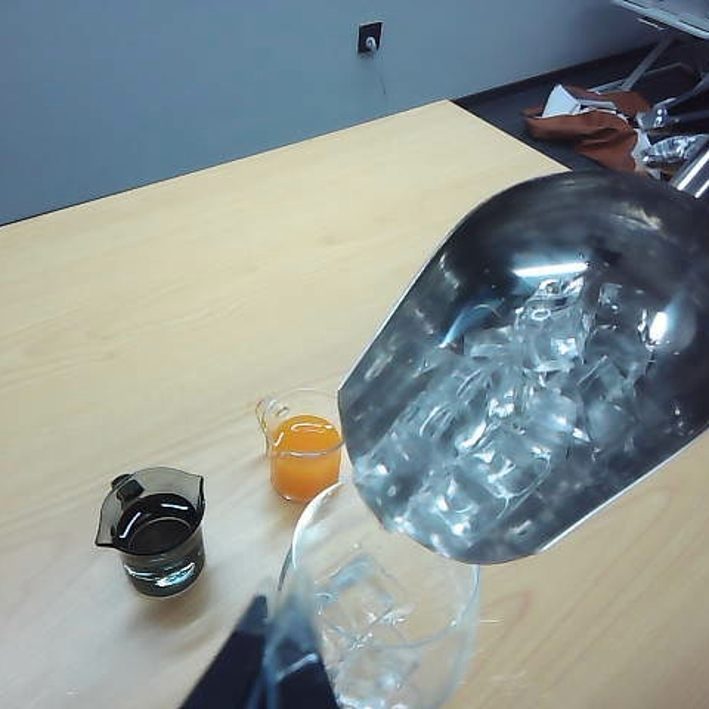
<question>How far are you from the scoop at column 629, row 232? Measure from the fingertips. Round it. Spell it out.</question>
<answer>twenty-two centimetres</answer>
